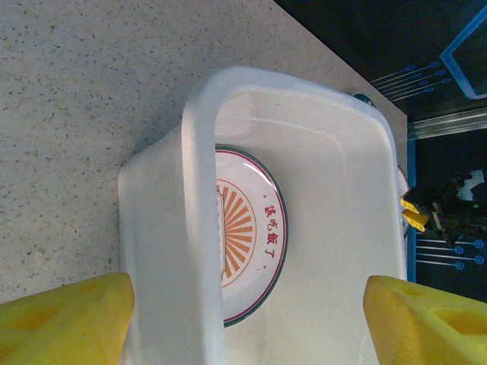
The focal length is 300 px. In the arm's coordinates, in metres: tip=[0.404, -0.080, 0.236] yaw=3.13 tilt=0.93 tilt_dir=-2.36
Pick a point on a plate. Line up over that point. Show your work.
Plate: pixel (256, 228)
Where the gripper would land: (73, 246)
Error right in the image ≈ 0.180 m
Error up in the image ≈ 0.015 m
Image right, in the arm's axes = (cos(yaw), sin(yaw)) = (cos(3.13), sin(3.13)) = (-1.000, 0.012)
Image up, in the arm's axes = (-sin(yaw), cos(yaw)) = (-0.012, -1.000)
Move = error right * image right + error up * image up = 0.180 * (-1.000, 0.012) + 0.015 * (-0.012, -1.000) = (-0.180, -0.013) m
Goal = tip + move = (0.404, -0.080) + (-0.180, -0.013) = (0.224, -0.093) m
Length of the move = sqrt((-0.180)^2 + (-0.013)^2) = 0.180 m
Lined up to begin with (within 0.02 m)? 0.180 >= 0.02, so no
